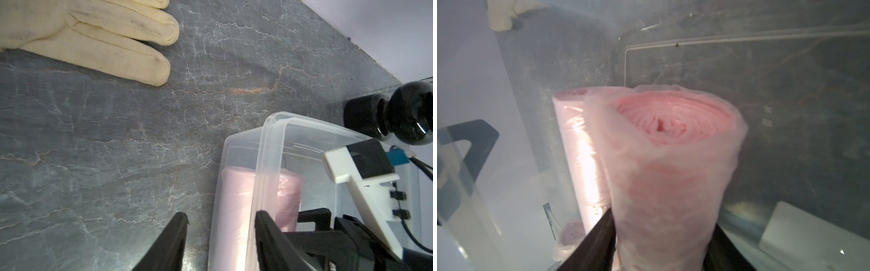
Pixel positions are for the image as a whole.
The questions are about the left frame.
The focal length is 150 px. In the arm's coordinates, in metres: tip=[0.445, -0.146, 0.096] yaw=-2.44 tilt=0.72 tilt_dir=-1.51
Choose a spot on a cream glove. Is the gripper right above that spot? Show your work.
Cream glove: at (94, 35)
Spot straight below the gripper: (184, 189)
Gap right in the picture ≈ -0.083 m
Gap up in the picture ≈ 0.131 m
Picture right, in the arm's axes = (cos(yaw), sin(yaw)) = (cos(-2.44), sin(-2.44)) = (-0.764, -0.645)
Picture up, in the arm's axes = (-sin(yaw), cos(yaw)) = (0.645, -0.764)
Move = gap right · picture right + gap up · picture up = -0.083 · (-0.764, -0.645) + 0.131 · (0.645, -0.764) = (0.148, -0.047) m
Target = tip + move = (0.445, -0.146) + (0.148, -0.047) = (0.593, -0.193) m
Distance to move = √(0.148² + (-0.047)²) = 0.155 m
Lined up (within 0.02 m)? 0.155 ≥ 0.02, so no
